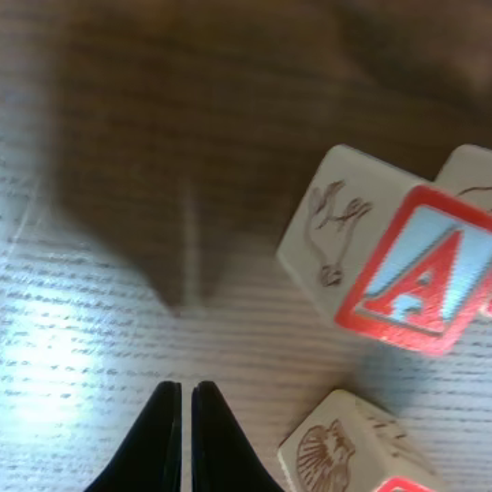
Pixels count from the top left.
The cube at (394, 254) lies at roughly 8 centimeters from the camera.
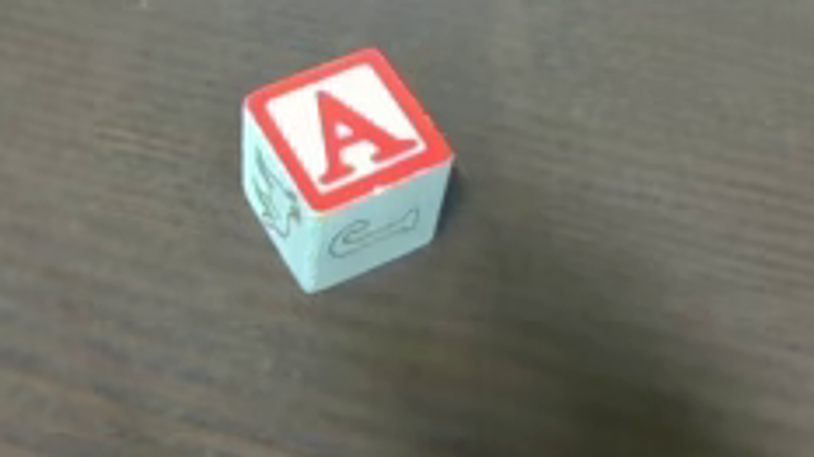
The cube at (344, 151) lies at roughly 21 centimeters from the camera.
